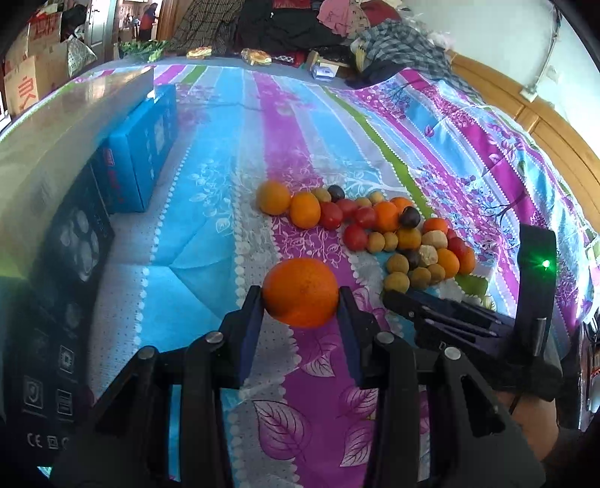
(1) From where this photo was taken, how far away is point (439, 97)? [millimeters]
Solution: 582
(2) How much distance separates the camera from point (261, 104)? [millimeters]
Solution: 430
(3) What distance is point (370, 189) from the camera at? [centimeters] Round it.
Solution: 32
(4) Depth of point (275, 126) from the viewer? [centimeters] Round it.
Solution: 37
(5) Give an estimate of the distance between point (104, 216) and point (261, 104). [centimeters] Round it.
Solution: 41
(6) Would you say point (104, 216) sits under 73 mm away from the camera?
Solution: Nope.
